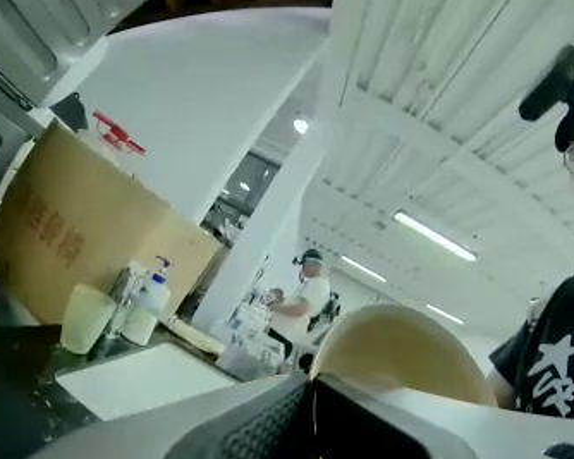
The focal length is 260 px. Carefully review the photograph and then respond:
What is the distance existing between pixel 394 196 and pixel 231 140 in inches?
107.10

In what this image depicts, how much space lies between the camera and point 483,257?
329.7 centimetres

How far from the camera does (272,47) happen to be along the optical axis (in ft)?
5.009

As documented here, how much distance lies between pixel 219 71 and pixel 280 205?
1.120 meters

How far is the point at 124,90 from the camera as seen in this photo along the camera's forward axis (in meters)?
1.405

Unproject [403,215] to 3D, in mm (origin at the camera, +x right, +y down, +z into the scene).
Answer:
(1396, -182, 2966)

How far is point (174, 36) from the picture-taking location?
154.1cm

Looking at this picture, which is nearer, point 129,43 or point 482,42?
point 482,42

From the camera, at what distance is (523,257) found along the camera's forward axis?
269.3 centimetres

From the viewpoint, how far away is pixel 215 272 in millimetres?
2096

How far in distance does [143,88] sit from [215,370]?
160.9 cm

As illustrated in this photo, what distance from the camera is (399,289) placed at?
15.869ft

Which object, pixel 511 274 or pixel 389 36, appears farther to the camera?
pixel 511 274

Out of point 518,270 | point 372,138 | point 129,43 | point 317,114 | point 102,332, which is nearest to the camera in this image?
point 102,332

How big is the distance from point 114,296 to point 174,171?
92.1 centimetres

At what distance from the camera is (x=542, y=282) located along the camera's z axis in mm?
2806

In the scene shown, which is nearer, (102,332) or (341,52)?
(102,332)

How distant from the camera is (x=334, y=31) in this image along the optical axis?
150.4 centimetres

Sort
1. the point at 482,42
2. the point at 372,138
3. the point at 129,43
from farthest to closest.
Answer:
the point at 372,138
the point at 129,43
the point at 482,42

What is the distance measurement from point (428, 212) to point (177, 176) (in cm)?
316.7

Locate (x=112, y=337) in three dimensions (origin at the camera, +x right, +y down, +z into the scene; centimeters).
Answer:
(-37.9, 22.4, 47.8)

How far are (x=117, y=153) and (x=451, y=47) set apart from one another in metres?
2.003

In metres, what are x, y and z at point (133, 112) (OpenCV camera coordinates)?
(-0.894, -0.687, 1.358)
